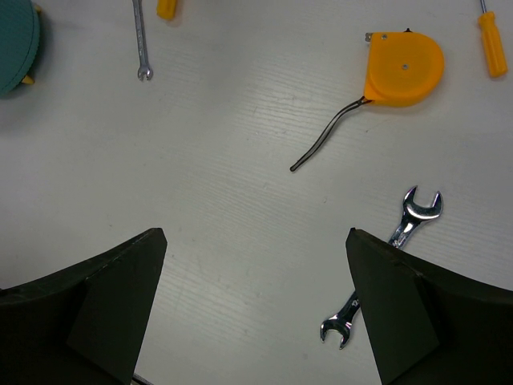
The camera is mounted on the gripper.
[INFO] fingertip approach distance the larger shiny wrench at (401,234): 5.6 centimetres.
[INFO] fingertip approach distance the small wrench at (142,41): 25.6 centimetres.
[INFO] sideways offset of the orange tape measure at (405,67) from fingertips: 11.6 centimetres right.
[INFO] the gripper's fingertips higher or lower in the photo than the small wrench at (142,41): Lower.
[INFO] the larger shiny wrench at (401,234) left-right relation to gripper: Right.
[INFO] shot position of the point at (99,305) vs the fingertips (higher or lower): Lower.
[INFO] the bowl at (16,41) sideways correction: 25.4 centimetres left.
